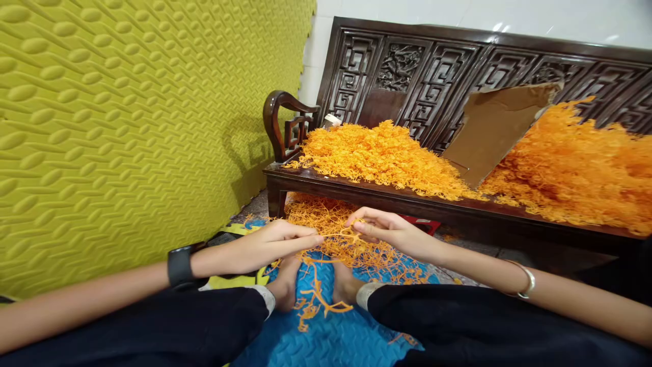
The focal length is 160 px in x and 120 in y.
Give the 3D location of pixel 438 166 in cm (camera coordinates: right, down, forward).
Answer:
(40.2, -7.8, 55.2)

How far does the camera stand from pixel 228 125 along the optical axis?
0.48 metres

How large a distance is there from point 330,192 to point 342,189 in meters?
0.04

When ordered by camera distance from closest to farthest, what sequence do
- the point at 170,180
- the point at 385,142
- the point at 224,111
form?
the point at 170,180 < the point at 224,111 < the point at 385,142

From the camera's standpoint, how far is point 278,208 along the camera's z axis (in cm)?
59.8

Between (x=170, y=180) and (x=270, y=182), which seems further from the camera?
(x=270, y=182)

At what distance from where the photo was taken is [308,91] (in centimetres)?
82.6

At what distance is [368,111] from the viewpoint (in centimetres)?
75.8

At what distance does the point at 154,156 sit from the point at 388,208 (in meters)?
0.60

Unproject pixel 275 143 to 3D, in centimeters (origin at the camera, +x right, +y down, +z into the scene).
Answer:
(-12.9, -15.3, 45.6)

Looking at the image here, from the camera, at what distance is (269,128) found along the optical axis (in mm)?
402

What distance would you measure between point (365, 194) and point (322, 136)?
0.38 meters

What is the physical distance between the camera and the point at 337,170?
0.50 metres

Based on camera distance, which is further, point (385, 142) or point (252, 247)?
point (385, 142)

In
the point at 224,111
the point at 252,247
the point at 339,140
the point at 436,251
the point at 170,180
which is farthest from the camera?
the point at 339,140

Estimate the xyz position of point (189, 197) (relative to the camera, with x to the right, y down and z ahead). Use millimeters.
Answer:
(-343, 46, 417)

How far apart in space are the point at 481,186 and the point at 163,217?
949 mm

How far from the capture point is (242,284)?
1.415 ft

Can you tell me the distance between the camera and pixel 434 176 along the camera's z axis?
512 mm

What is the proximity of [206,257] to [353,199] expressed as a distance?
16.27 inches

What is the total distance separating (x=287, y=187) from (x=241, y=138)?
0.945ft

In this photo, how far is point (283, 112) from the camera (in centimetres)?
77.3

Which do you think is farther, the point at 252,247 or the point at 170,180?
the point at 170,180
